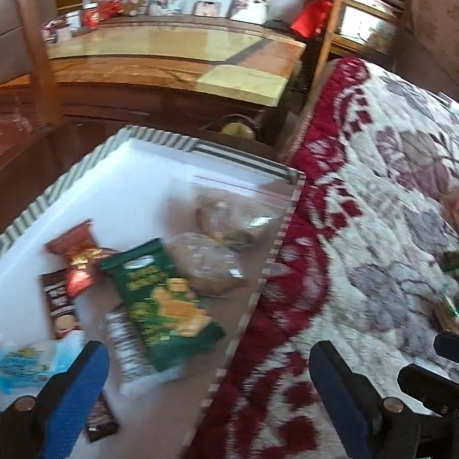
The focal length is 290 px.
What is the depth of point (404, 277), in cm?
27.0
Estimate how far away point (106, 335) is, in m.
0.203
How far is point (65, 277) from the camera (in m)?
0.216
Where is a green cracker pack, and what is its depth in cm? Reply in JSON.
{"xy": [177, 328], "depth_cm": 18.3}
